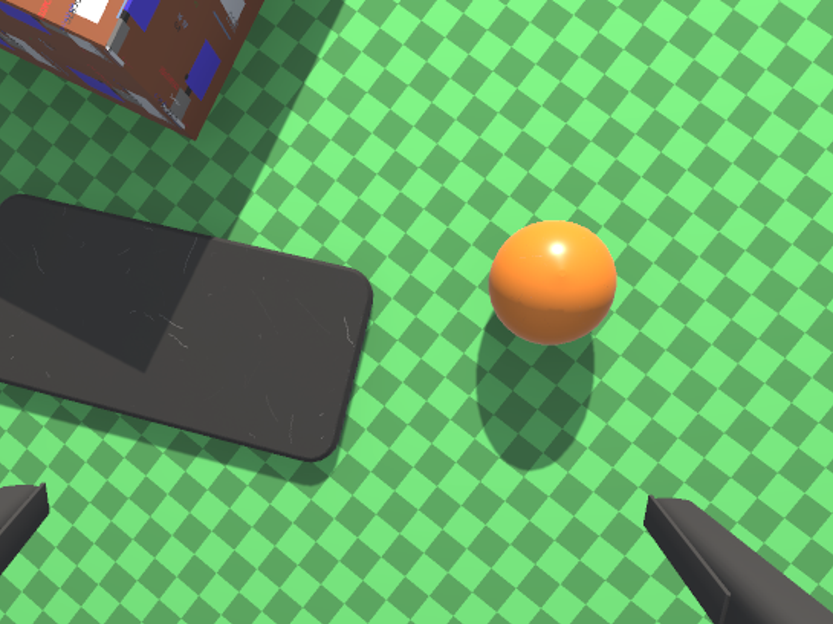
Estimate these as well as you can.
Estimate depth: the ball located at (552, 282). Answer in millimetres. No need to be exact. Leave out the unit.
218
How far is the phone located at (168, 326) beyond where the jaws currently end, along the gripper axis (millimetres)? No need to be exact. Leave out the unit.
163
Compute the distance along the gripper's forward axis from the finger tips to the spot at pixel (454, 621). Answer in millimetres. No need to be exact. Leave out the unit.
118
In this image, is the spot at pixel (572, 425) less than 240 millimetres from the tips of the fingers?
yes
